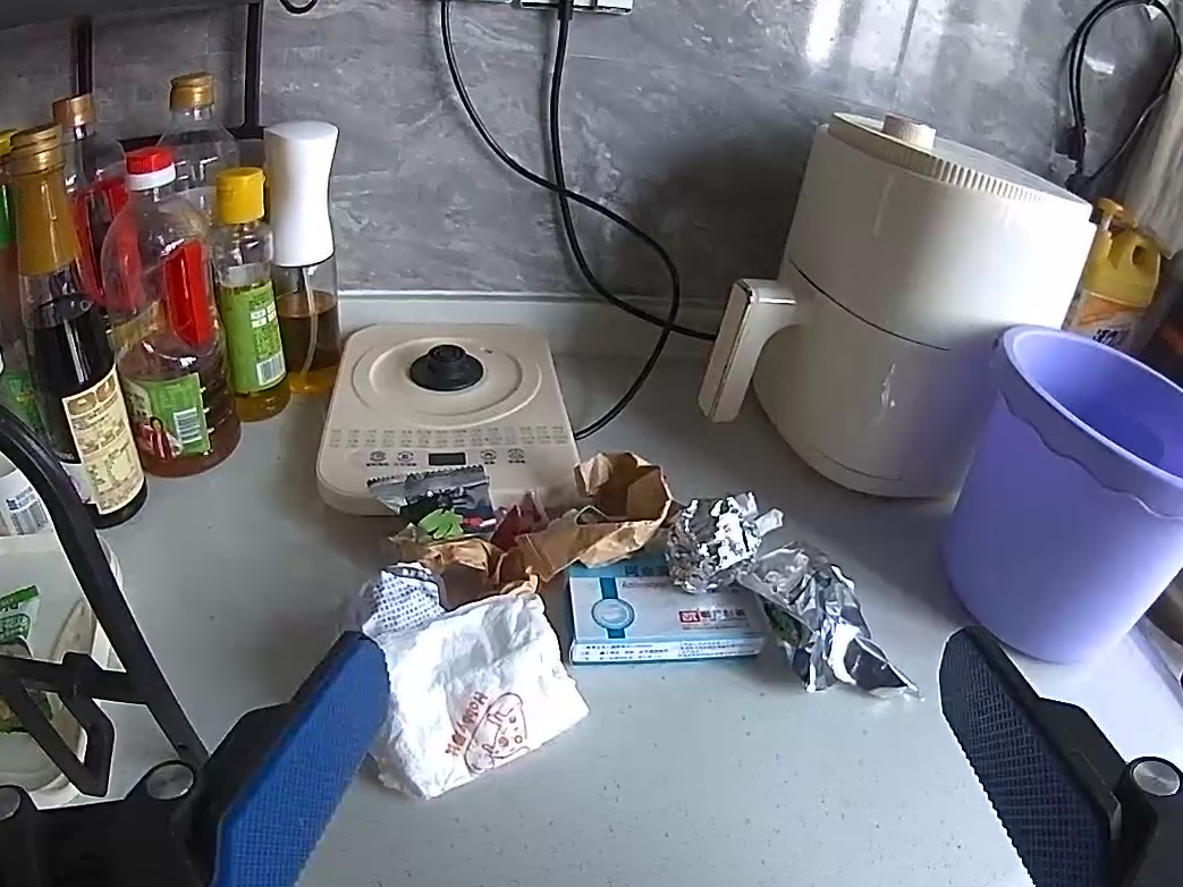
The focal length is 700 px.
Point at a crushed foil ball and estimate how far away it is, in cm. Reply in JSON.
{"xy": [719, 541], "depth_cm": 36.2}
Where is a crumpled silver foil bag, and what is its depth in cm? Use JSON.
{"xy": [827, 634], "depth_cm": 34.6}
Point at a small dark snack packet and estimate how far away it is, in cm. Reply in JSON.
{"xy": [433, 501], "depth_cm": 33.9}
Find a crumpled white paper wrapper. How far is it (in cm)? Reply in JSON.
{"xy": [473, 689], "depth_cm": 29.1}
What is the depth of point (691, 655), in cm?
35.8
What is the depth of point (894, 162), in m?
0.410
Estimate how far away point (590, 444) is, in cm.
51.7
